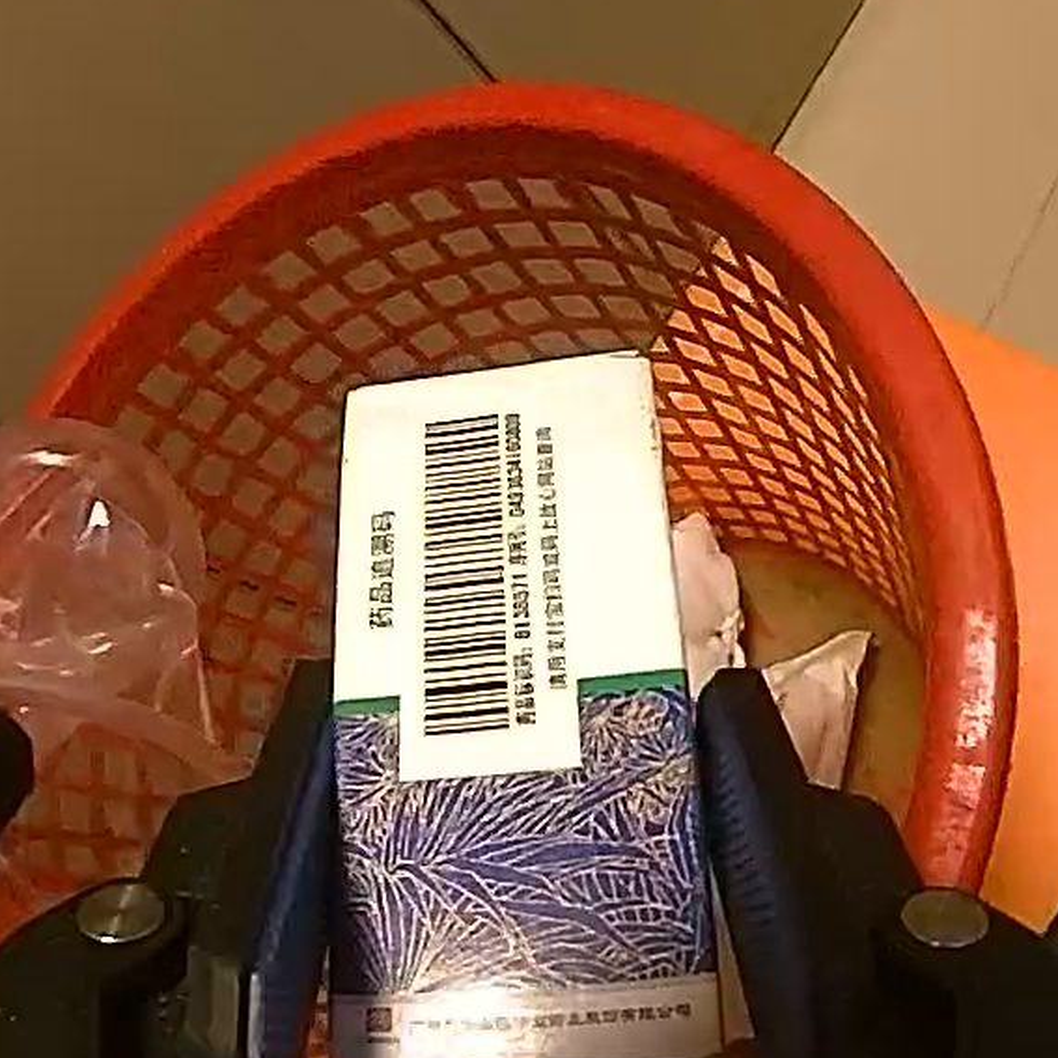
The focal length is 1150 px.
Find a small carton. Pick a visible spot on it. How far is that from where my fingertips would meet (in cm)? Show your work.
Where the fingertips would meet: pixel (523, 712), depth ≈ 12.9 cm
Small carton: pixel (519, 782), depth ≈ 10.2 cm
Ahead = object depth - fingertip depth = 10.2 - 12.9 = -2.7 cm
Right of the fingertips ≈ -0.1 cm
Down from the fingertips ≈ -0.1 cm
Total distance = √(ahead² + right² + down²) = √((-2.7)² + (-0.1)² + (-0.1)²) = 2.7 cm
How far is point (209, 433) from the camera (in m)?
0.253
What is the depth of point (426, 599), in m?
0.113
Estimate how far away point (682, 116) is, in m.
0.172
